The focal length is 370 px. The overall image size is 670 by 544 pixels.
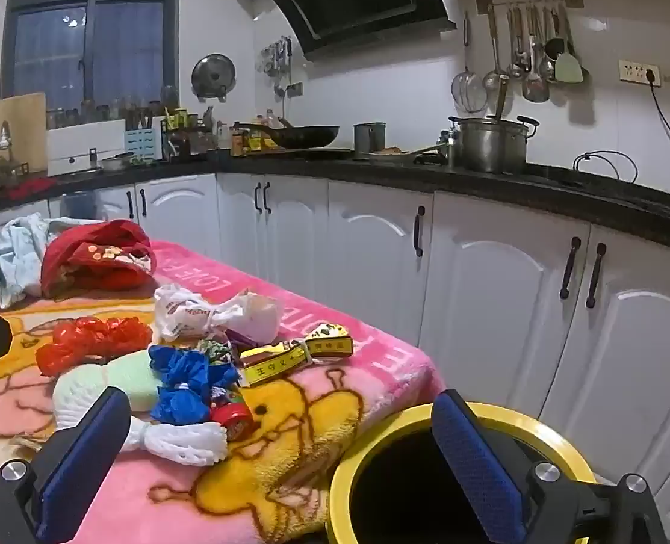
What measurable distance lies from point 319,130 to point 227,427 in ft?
4.70

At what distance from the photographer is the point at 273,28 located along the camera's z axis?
6.520ft

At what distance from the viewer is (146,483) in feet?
0.70

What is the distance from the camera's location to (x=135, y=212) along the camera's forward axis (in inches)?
58.31

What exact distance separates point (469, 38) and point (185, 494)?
154.7cm

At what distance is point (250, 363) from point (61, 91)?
89.17 inches

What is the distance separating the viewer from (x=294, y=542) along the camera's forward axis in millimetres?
227

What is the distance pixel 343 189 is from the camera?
1.10 m

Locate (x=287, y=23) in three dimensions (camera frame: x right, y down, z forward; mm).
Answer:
(-232, -1536, 1887)

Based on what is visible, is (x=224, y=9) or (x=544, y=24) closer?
(x=544, y=24)

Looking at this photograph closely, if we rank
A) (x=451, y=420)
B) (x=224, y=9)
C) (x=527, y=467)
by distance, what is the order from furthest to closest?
(x=224, y=9) → (x=451, y=420) → (x=527, y=467)

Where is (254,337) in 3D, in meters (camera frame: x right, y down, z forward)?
(-0.089, 0.073, 0.400)

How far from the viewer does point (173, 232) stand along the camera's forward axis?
1.62 metres

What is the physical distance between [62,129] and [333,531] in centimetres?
225.2

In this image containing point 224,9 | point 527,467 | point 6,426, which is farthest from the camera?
point 224,9

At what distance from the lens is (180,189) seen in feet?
5.29

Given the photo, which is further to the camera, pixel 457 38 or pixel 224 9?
pixel 224 9

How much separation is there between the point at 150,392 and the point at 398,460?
264 mm

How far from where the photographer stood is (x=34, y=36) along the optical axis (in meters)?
1.32

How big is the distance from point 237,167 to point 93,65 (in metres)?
1.30

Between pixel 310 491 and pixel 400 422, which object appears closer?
pixel 310 491

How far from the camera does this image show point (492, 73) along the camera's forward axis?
112.5cm

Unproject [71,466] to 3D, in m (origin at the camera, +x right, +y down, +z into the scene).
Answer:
(-0.060, 0.045, 0.061)
